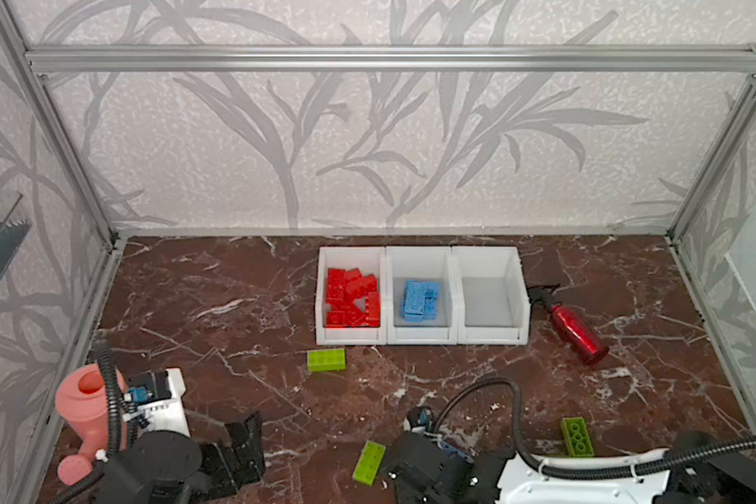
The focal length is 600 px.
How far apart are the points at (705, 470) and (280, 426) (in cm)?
62.6
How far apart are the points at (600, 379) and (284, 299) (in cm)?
57.9
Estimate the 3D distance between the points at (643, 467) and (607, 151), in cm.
78.2
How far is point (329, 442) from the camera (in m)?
0.943
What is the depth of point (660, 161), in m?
1.149
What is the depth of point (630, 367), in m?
1.028
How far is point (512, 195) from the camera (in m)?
1.212
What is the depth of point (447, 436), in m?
0.949
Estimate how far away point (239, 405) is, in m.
0.986
